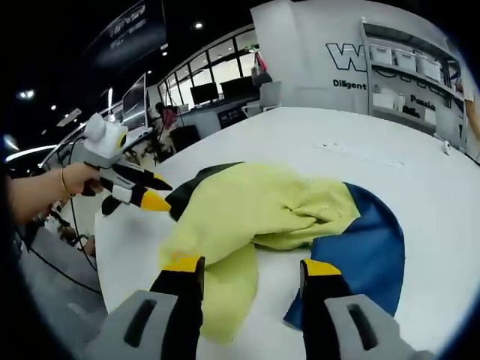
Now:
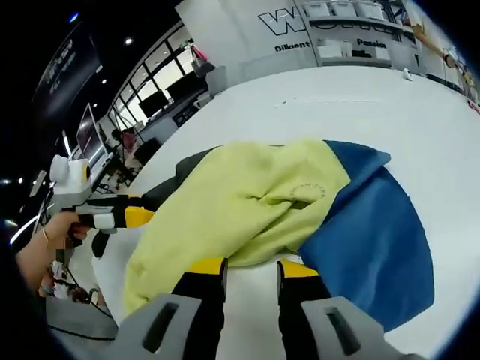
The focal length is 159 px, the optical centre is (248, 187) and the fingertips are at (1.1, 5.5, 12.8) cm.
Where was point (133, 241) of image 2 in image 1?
[144, 219]
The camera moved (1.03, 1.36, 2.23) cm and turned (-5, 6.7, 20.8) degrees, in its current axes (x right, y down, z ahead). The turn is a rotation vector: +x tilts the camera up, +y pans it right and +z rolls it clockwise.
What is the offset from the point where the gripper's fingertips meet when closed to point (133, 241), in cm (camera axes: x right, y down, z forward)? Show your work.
Match in image 1: (144, 219)
Lens distortion: too large to triangulate
Depth by eye ≈ 23.4 cm
Right of the camera ≈ -22.3 cm
Down from the camera ≈ 10.3 cm
Offset = (right, down, depth) - fingertips = (-22.3, 10.3, 23.4) - (1.1, 5.5, 12.8) = (-23.4, 4.8, 10.6) cm
Between the fingers? no
